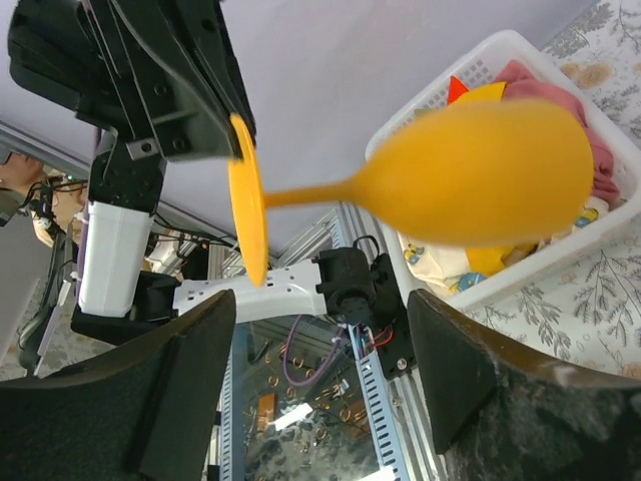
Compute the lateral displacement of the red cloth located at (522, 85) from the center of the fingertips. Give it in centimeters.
right: 23.4
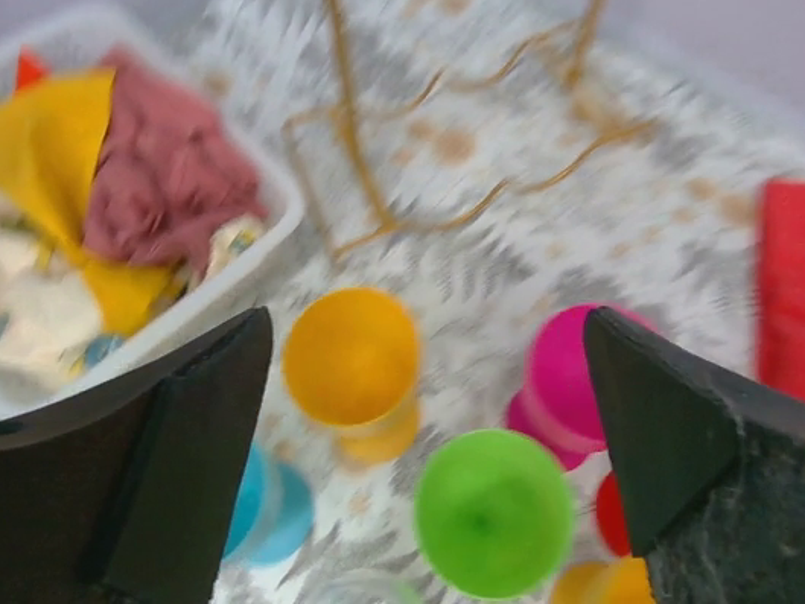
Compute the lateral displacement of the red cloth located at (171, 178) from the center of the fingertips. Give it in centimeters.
left: 20.8
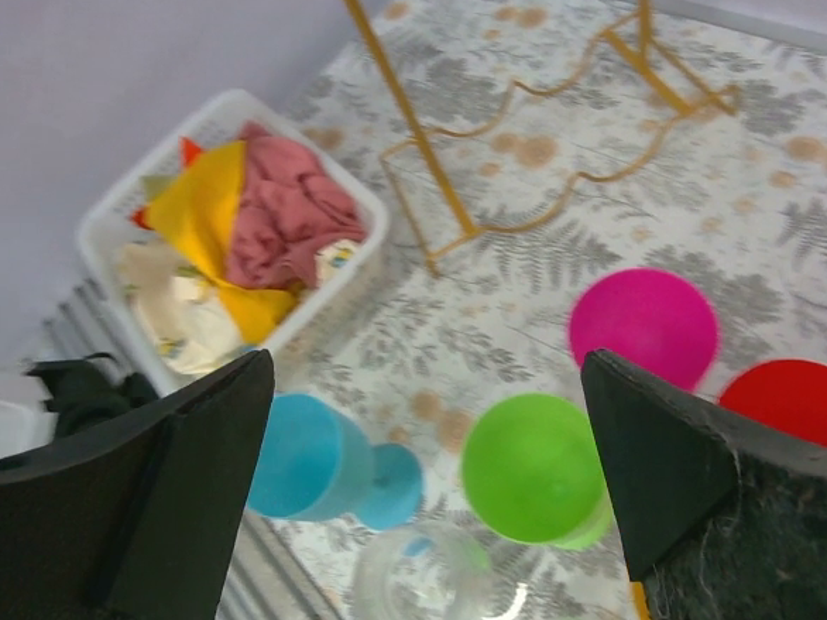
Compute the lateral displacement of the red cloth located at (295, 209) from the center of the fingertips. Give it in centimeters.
left: 13.2
